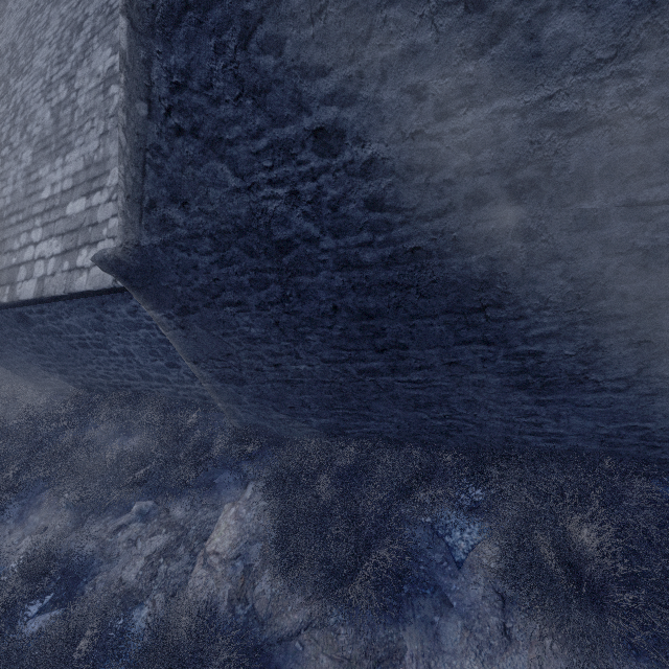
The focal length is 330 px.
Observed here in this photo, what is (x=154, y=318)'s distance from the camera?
155 inches

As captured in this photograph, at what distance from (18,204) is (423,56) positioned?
24.8ft

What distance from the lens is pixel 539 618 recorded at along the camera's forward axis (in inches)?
103

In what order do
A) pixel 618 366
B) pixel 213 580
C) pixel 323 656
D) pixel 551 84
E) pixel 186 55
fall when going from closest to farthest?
1. pixel 551 84
2. pixel 186 55
3. pixel 618 366
4. pixel 323 656
5. pixel 213 580

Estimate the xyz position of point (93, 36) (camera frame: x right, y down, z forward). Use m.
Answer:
(-3.88, -4.81, 5.39)

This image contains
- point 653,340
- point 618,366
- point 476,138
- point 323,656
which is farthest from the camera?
point 323,656

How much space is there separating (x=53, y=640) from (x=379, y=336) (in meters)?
4.77

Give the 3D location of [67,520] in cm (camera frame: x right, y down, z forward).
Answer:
(-413, 287, 517)

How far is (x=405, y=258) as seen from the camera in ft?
8.25

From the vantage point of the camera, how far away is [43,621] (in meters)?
3.99

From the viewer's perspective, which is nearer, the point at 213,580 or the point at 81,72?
the point at 213,580

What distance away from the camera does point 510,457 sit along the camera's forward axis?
11.9 feet

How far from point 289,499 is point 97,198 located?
4840 millimetres

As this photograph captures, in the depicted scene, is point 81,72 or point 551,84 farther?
point 81,72

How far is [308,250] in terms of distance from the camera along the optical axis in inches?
107

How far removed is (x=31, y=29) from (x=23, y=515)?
9.70 metres

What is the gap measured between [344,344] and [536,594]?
2537 millimetres

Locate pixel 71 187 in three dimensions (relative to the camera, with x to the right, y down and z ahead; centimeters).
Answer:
(-403, -225, 513)

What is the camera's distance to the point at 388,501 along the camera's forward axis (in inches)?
146

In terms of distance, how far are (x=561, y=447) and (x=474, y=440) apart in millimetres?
802

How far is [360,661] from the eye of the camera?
112 inches

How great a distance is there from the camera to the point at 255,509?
4305 mm

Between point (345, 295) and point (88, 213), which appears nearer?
point (345, 295)
